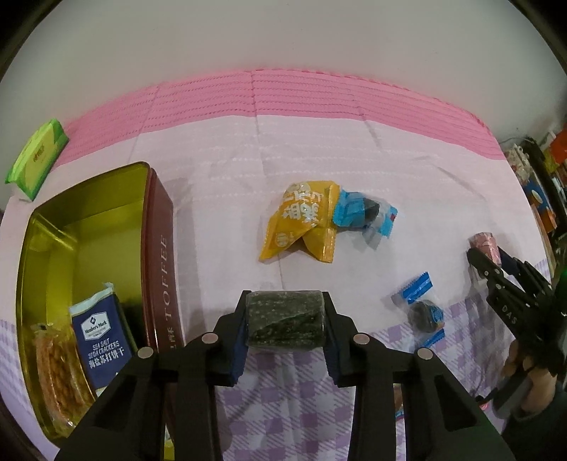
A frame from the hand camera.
I'd like the distance from the camera to the tin @ x=161, y=270. A rough figure will do. 13 centimeters
For this image, determine the depth of the spot at pixel x=110, y=291. A rough figure will do. 12 centimeters
Say how far the spot at pixel x=380, y=293 is from the tin @ x=161, y=270. A rough figure will do. 17 centimeters
If I'm looking through this camera, how far away is the spot at pixel x=397, y=319? A rough figure will do. 15 centimeters
What is the depth value of the spot at pixel x=214, y=417? A rough figure will do. 5 centimeters
